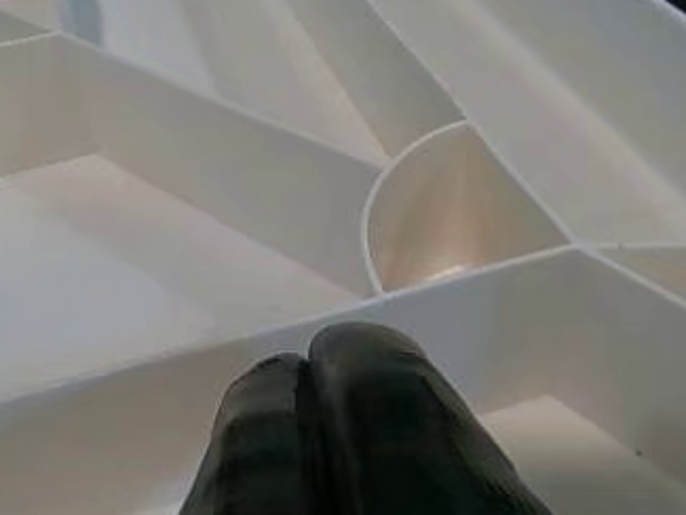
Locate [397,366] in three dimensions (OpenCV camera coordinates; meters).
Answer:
(0.005, 0.010, 0.078)

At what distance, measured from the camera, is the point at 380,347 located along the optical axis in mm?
83

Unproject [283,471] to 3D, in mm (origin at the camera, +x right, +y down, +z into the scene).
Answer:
(-5, 17, 68)

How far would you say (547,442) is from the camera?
0.407 ft

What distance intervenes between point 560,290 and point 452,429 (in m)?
0.056

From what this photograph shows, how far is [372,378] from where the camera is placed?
0.246 ft

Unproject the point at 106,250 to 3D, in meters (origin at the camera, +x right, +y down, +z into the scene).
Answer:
(-0.042, -0.001, 0.149)

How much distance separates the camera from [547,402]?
128mm

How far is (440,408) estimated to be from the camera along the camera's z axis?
0.073m

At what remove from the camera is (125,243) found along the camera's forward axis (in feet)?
0.494

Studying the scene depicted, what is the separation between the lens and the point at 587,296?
0.121 metres

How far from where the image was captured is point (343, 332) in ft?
0.297

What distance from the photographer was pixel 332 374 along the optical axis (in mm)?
79
